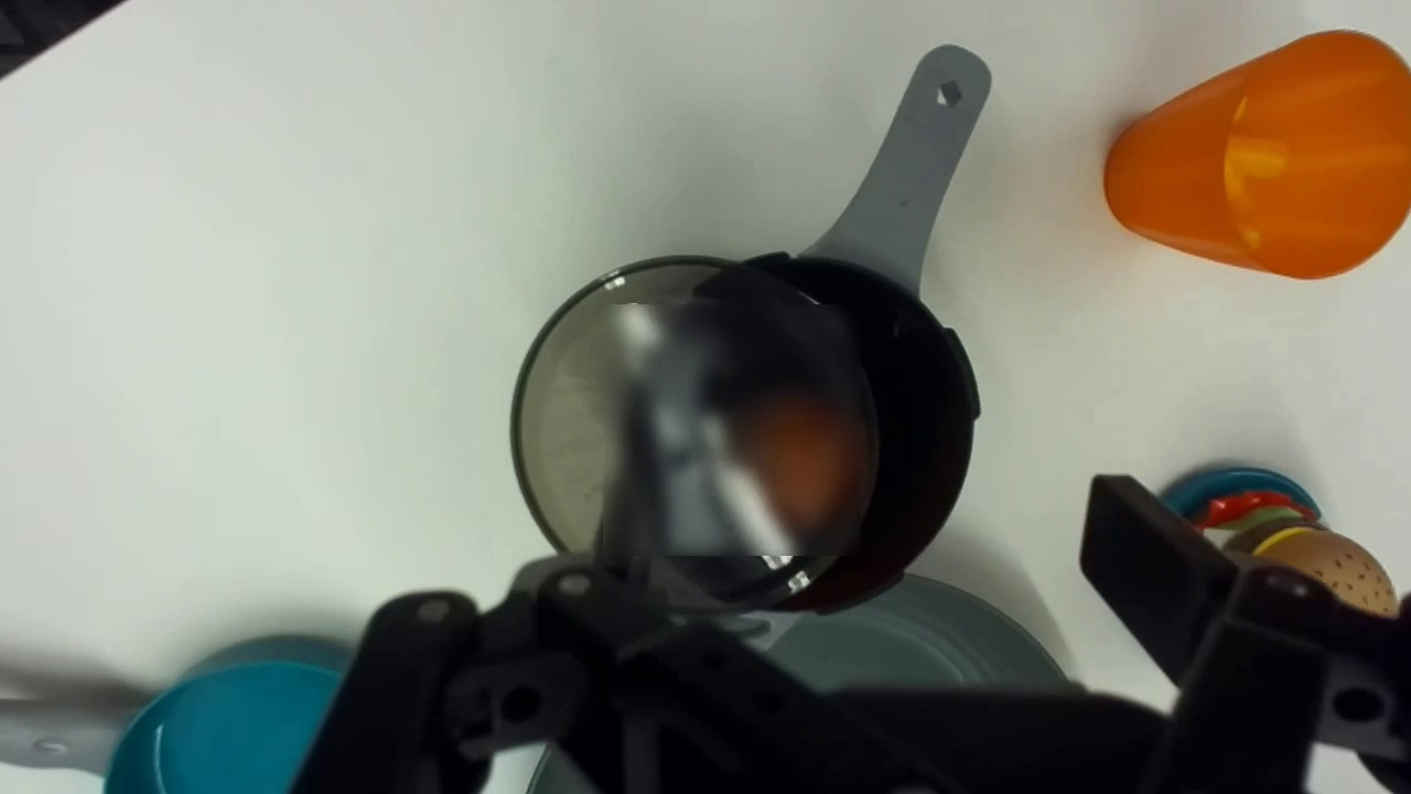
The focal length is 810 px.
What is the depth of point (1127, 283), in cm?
34.4
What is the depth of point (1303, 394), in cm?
36.6
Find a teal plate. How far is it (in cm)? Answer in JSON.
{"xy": [923, 637], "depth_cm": 33.7}
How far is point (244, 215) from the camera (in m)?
0.288
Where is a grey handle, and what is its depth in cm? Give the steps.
Location: (879, 235)
Edge pixels: (864, 265), (944, 45)
Apparent size = √((944 - 864)² + (265 - 45)²) = 234 px
Physical size ≈ 6.9 cm
Distance from the camera = focal length × physical size / apparent size = 810 × 6.9 / 234 = 23.9 cm
